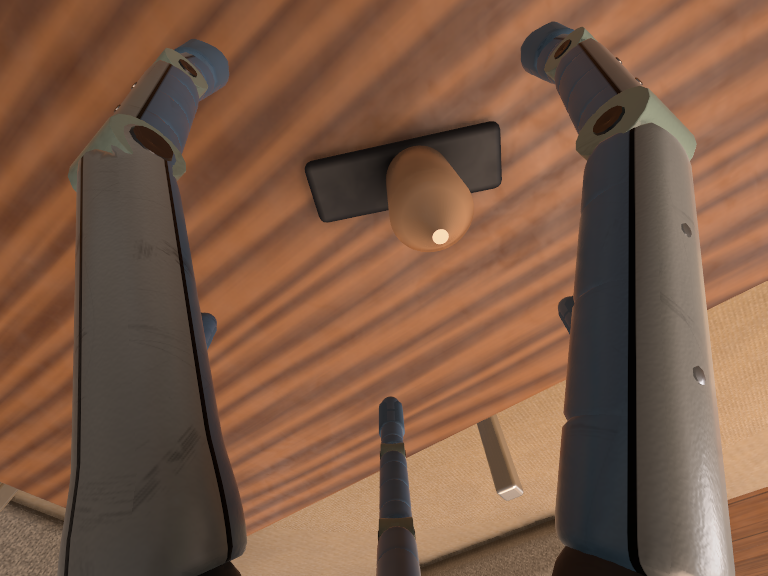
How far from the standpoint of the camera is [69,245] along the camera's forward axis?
0.378 meters

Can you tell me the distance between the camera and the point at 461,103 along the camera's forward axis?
0.316 metres

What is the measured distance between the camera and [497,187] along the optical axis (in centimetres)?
35.6

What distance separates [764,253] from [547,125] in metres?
0.307

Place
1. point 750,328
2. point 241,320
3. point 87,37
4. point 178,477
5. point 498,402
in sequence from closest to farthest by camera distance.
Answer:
point 178,477 < point 87,37 < point 241,320 < point 498,402 < point 750,328

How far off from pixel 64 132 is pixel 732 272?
0.702 metres

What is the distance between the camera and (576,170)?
34.9 centimetres

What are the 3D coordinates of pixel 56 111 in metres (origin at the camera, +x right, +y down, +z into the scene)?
(-0.284, -0.153, 0.312)

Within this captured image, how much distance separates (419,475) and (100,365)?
4.908 ft

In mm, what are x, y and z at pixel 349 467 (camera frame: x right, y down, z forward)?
(-57, 296, 595)

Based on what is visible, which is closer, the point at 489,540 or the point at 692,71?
the point at 692,71

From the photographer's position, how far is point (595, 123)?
67 millimetres

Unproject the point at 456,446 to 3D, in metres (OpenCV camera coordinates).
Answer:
(0.255, 0.558, 1.268)

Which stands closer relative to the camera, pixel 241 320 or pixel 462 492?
pixel 241 320

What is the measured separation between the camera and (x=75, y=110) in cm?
31.2

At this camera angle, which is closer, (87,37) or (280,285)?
(87,37)

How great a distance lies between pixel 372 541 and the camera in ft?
5.301

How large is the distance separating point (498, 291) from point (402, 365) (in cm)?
15.8

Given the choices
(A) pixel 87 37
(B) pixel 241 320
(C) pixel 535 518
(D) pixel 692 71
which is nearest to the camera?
(A) pixel 87 37

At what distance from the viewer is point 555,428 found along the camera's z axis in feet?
4.032

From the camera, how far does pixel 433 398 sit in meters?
0.513

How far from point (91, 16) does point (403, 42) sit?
0.243 metres

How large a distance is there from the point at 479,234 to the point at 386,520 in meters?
0.299
